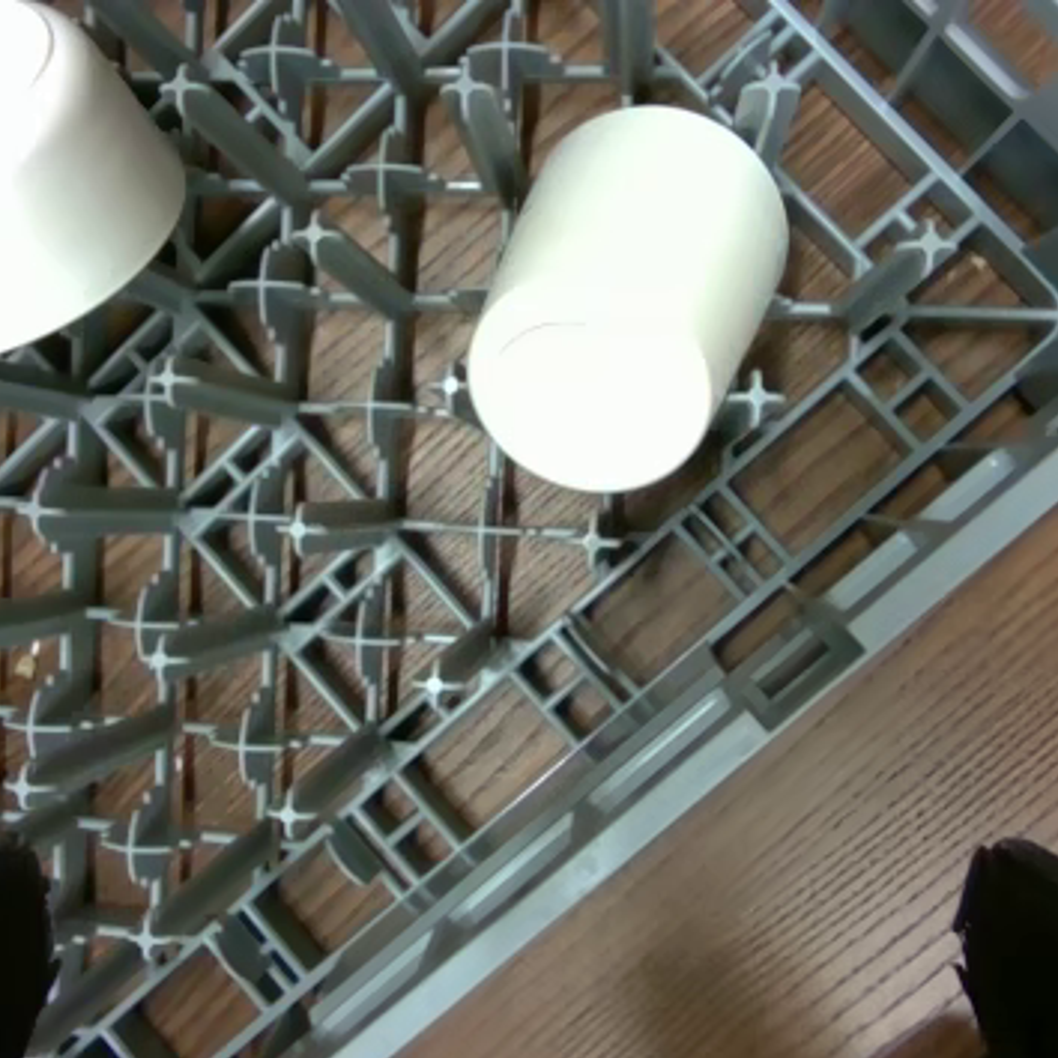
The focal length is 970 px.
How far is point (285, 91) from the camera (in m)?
0.32
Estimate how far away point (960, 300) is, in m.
0.31
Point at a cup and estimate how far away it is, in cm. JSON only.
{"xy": [644, 258], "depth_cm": 21.2}
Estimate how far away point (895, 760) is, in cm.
32.1
